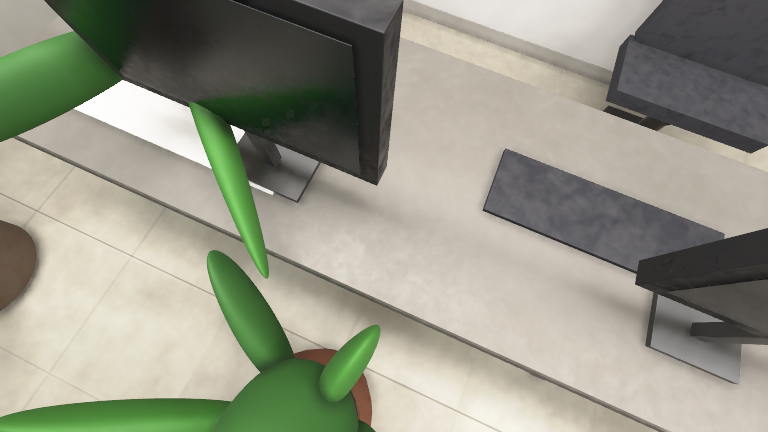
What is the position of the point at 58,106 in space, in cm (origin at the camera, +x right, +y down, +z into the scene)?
(-77.1, -25.9, 78.1)

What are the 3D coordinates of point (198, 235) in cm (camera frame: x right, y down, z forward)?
(-98.7, 10.4, 175.3)

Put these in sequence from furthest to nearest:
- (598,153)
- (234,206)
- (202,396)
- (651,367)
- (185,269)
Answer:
(185,269) > (202,396) > (598,153) > (651,367) > (234,206)

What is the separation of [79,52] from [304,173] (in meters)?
0.574

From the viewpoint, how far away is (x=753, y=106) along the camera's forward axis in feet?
5.076

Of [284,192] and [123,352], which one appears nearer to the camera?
[284,192]

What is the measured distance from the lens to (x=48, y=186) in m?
1.809

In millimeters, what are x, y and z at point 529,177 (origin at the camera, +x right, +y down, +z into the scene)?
(457, -121, 1035)

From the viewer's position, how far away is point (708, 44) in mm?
1534

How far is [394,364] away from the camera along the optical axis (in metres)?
1.587

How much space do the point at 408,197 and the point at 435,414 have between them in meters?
1.112

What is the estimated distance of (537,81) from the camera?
2173 millimetres

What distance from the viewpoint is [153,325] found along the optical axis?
1.602 metres

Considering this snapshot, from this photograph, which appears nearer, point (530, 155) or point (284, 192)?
point (284, 192)

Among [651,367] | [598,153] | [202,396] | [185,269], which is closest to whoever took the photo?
[651,367]

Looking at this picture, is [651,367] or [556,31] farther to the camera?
[556,31]

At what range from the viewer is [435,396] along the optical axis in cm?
155.0

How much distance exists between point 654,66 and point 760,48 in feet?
1.265

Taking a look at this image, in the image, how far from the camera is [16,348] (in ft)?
5.073

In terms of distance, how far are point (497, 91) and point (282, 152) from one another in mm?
766

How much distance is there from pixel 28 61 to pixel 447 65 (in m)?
1.118

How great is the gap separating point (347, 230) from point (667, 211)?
98.4cm

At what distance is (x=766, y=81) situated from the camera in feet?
5.150
